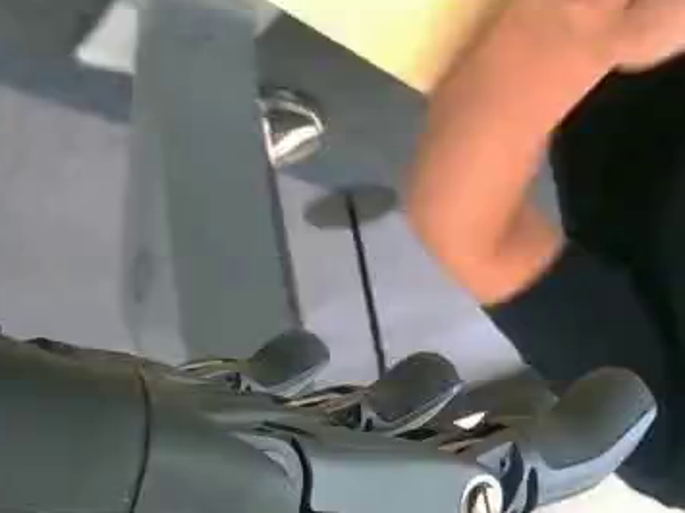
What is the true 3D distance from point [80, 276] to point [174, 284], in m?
I'd say 1.50 m.

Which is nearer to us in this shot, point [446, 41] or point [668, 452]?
point [446, 41]

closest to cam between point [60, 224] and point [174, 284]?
point [174, 284]

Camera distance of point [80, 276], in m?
Close to 2.68 m.

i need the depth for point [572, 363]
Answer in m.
Close to 0.63 m.

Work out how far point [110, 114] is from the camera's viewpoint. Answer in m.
The depth is 1.88 m.

